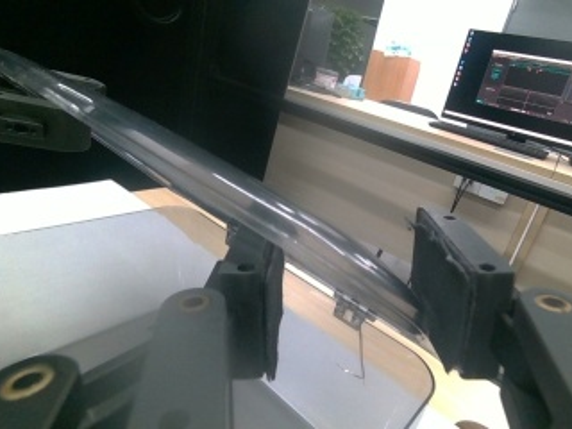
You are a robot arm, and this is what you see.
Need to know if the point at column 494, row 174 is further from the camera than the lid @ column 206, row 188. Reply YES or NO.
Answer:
YES
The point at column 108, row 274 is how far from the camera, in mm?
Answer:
Around 296 mm.
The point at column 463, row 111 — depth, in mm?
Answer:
It's about 1555 mm away.
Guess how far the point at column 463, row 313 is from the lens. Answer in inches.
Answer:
That's 2.9 in.
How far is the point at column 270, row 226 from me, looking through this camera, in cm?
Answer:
About 8.7 cm from the camera.
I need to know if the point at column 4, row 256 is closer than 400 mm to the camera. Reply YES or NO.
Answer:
YES
